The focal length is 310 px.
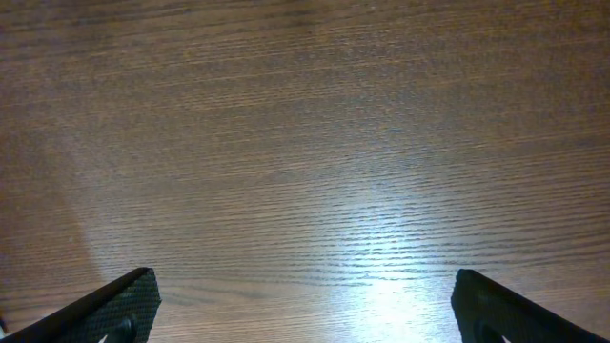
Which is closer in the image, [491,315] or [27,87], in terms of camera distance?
[491,315]

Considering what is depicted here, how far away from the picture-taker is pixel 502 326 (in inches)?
2.82

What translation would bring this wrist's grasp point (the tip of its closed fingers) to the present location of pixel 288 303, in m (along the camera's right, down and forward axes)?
(-0.010, 0.061, 0.127)

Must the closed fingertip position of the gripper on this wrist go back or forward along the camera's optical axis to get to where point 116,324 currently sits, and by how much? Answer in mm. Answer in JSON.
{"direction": "back", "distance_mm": 20}

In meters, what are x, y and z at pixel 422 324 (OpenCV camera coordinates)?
(0.091, 0.117, 0.233)

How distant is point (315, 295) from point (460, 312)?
0.144 meters

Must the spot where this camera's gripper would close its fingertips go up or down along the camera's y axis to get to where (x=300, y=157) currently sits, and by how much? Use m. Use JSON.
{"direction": "up", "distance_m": 0.042}

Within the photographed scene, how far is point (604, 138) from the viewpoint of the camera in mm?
185

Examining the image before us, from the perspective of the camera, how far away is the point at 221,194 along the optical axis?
19.1 centimetres

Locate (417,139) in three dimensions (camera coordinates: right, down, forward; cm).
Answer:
(6.8, -1.8, 18.2)

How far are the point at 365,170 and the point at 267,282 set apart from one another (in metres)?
0.104

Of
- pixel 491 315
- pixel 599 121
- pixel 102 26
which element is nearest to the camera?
pixel 491 315

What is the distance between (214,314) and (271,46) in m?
0.188

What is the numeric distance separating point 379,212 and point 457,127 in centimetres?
6.9

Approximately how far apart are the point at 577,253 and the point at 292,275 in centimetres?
20.0

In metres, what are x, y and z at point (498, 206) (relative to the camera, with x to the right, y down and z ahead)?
(0.128, 0.023, 0.199)

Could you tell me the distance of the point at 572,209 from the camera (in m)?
0.201

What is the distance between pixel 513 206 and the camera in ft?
0.654

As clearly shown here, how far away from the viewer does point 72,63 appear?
0.162 meters

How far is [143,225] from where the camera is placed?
0.197 m

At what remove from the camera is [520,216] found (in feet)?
0.664

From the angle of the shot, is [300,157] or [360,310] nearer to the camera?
[300,157]

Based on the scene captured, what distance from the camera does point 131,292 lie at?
0.080 meters

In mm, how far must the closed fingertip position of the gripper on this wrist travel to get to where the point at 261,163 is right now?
101

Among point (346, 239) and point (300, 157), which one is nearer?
point (300, 157)

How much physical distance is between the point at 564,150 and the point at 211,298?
25.0cm

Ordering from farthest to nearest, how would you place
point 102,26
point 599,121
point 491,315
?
1. point 599,121
2. point 102,26
3. point 491,315
